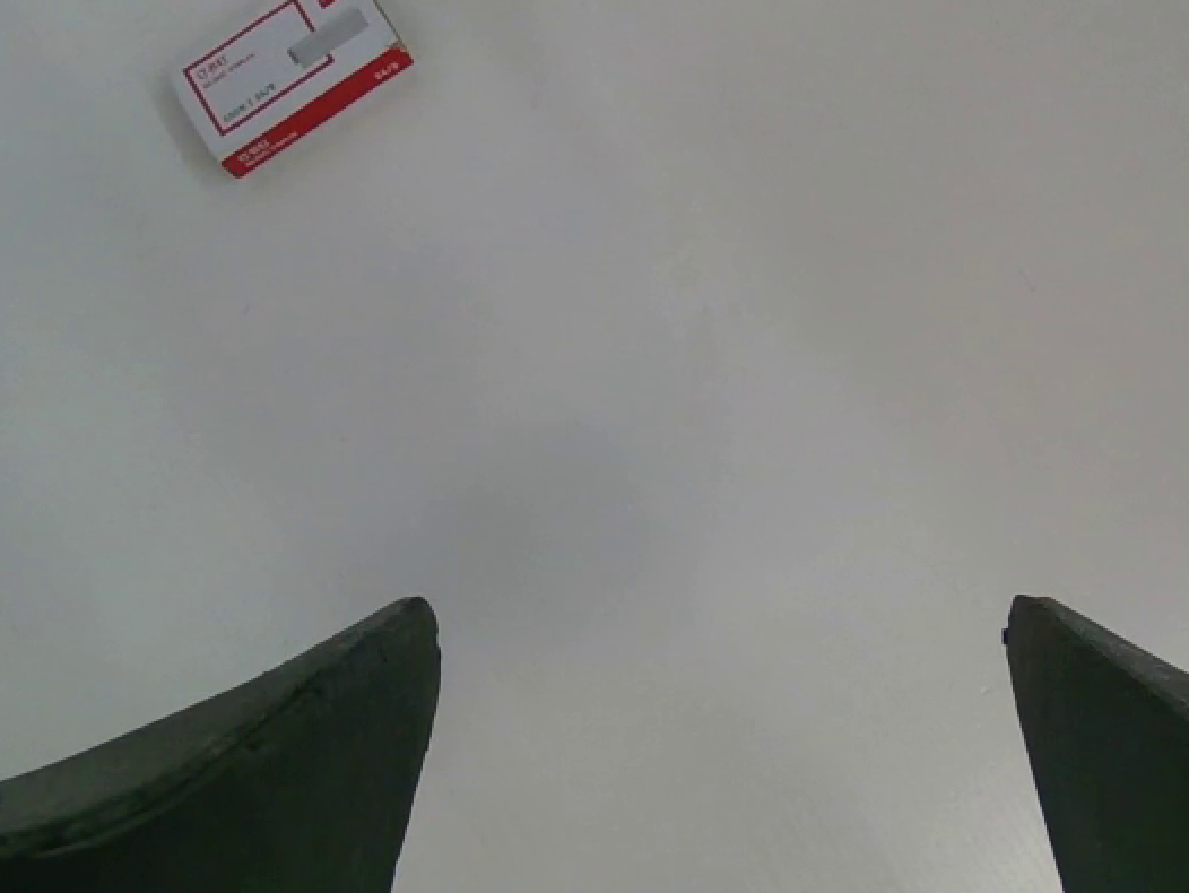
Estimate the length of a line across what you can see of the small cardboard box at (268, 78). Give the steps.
Real size ≈ 6.8 cm
Edges: (196, 126), (378, 7)
Size in pixels = √((378 − 196)² + (126 − 7)²) = 217 px
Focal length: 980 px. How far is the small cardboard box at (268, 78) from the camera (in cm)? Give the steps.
Depth = focal length × real size / size in pixels = 980 × 6.8 / 217 = 30.7 cm
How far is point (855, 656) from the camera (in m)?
0.29
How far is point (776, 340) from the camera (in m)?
0.30
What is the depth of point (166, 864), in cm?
7.8
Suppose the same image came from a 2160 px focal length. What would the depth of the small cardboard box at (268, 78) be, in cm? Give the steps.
Depth = focal length × real size / size in pixels = 2160 × 6.8 / 217 = 67.7 cm
